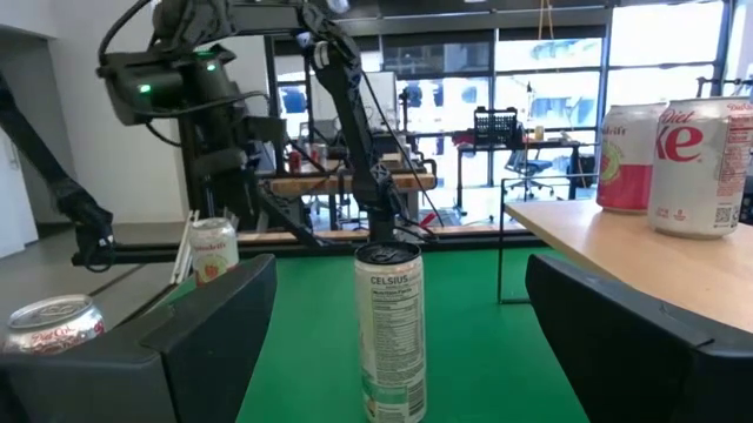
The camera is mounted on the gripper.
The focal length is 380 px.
(1) To keep a tool well away from the tall white can @ (x=388, y=260), on which side of the red-and-white can @ (x=704, y=131) should it wait, right or left in the image?
A: left
B: right
Solution: B
(2) As a shutter curtain closes across the frame starting from the left, which is hidden last, the tall white can @ (x=388, y=260) or the silver Diet Coke can @ (x=55, y=323)?
A: the tall white can
B: the silver Diet Coke can
Solution: A
(3) If you stood behind the camera looking the way it points, which hand would be on the side of the red-and-white can @ (x=704, y=131): left or right?
A: right
B: left
Solution: A
(4) If a wipe transition reveals the image starting from the left edge, is the gripper revealed after or before the silver Diet Coke can @ (x=55, y=323)?
A: after
B: before
Solution: A
